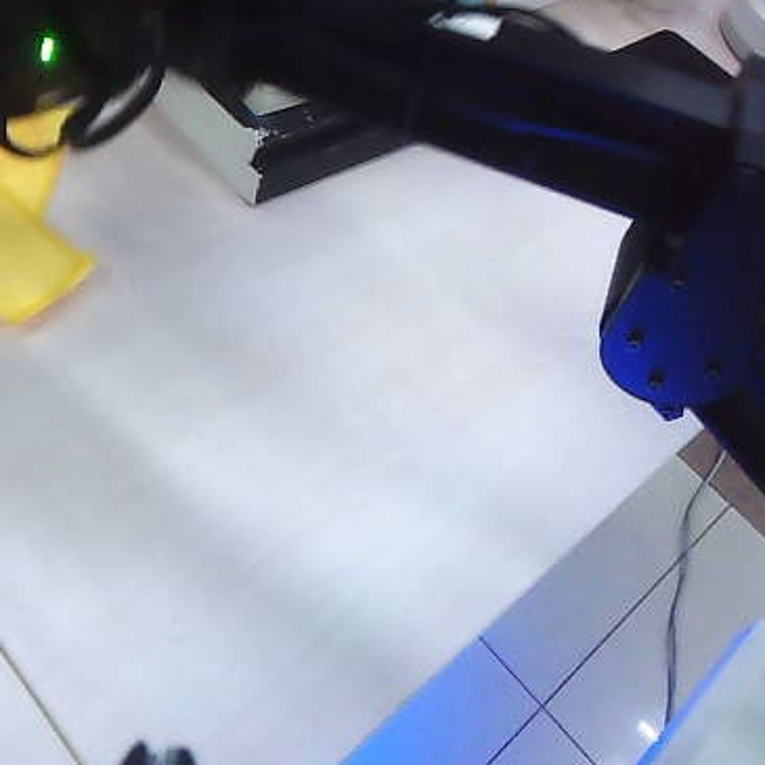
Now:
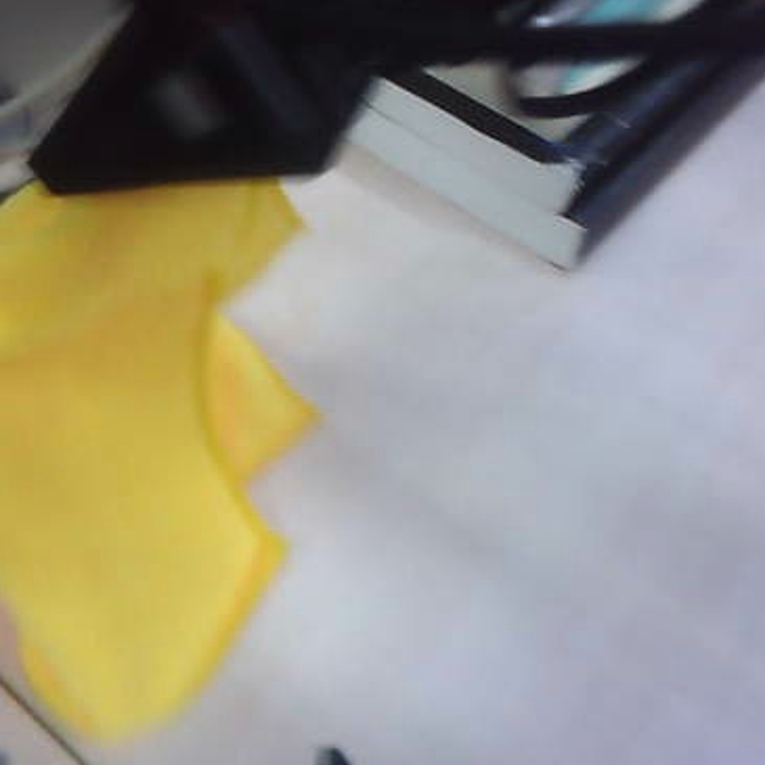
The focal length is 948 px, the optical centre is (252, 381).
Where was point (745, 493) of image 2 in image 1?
[298, 353]
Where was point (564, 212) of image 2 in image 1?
[251, 163]
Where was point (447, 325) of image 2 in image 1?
[153, 214]
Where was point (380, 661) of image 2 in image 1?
[22, 376]
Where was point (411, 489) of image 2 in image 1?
[85, 296]
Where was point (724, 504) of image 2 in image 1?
[282, 355]
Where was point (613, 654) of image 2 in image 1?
[170, 410]
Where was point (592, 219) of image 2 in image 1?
[268, 171]
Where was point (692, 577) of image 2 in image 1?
[241, 386]
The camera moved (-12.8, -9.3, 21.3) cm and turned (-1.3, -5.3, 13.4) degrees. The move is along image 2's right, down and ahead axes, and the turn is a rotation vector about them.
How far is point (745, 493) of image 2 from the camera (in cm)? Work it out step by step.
Match in image 1: (298, 353)
Lens distortion: small
Corrected for the turn = (298, 353) rotated by (1.3, 5.3, -13.4) degrees = (375, 311)
Disparity in x = 375 − 745 = -370 px
Pixels from centre = 375 − 252 = 123 px
Depth = (focal length × move right − pixels from centre × move ahead) / disparity = (948 × (-12.8) − 123 × 21.3) / (-370) = (-12134.4 − 2619.9) / (-370) = -14754.3 / (-370) = 39.9 cm
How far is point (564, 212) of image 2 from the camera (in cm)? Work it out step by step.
Match in image 1: (251, 163)
Lens distortion: small
Corrected for the turn = (251, 163) rotated by (1.3, 5.3, -13.4) degrees = (285, 136)
Disparity in x = 285 − 564 = -279 px
Pixels from centre = 285 − 252 = 33 px
Depth = (focal length × move right − pixels from centre × move ahead) / disparity = (948 × (-12.8) − 33 × 21.3) / (-279) = (-12134.4 − 702.9) / (-279) = -12837.3 / (-279) = 46.0 cm
